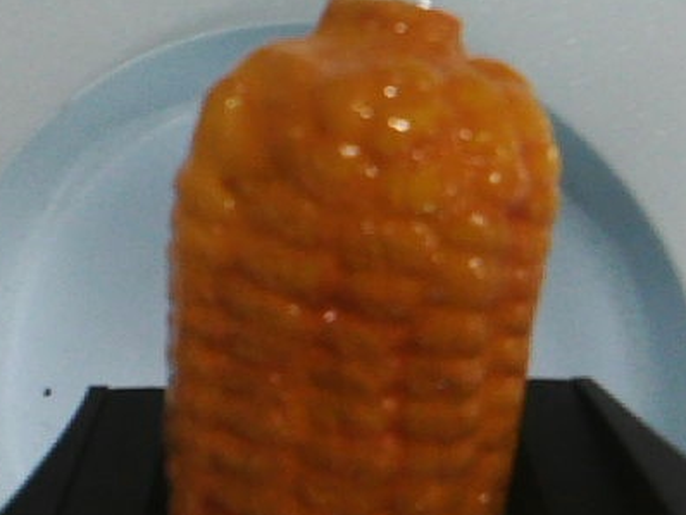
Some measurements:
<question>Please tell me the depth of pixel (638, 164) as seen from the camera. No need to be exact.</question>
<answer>22 cm.</answer>
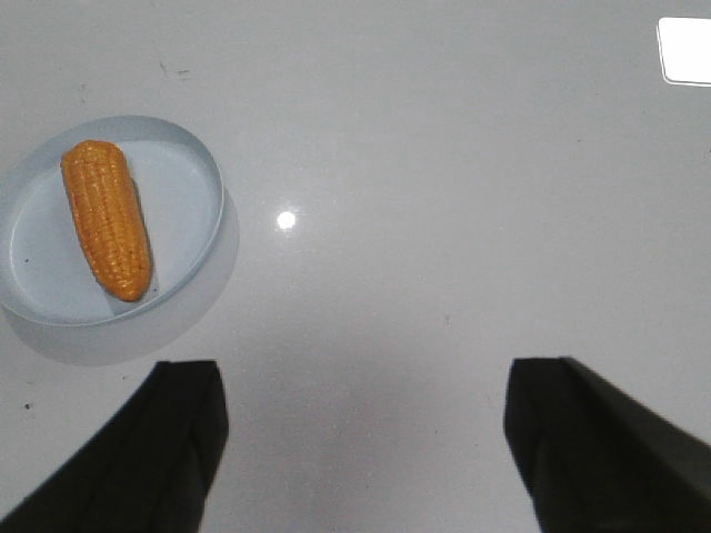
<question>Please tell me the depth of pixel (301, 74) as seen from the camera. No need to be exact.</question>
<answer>49 cm.</answer>
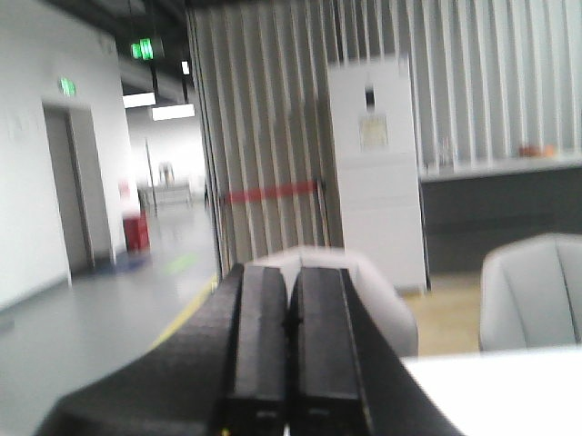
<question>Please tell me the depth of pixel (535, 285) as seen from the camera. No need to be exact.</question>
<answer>107 cm.</answer>
